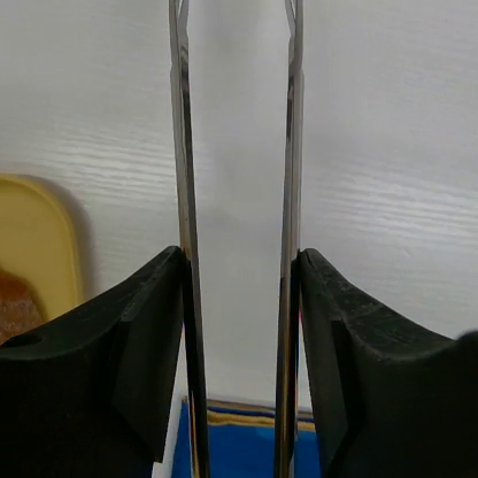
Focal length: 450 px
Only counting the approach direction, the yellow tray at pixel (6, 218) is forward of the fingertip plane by 2.0in.
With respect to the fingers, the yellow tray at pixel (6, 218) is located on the left.
